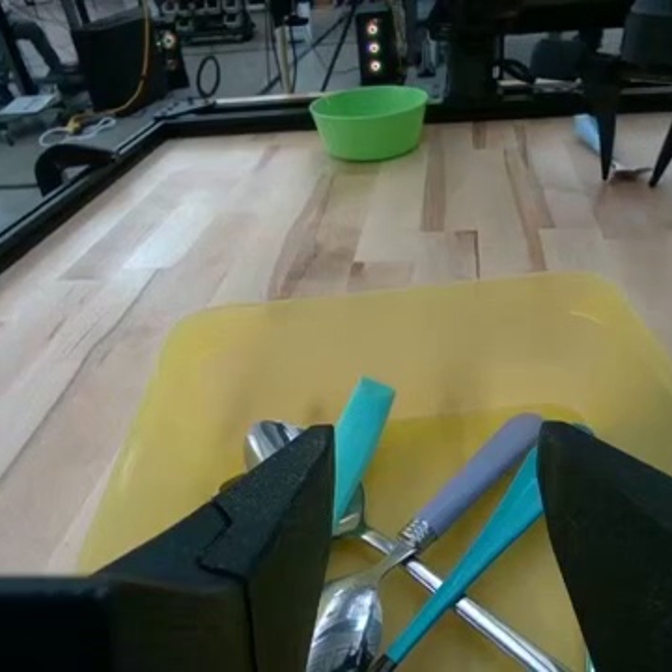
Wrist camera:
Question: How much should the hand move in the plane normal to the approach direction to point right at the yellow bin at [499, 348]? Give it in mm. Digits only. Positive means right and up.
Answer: [+40, -38]

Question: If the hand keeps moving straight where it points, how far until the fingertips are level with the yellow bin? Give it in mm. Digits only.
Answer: 153

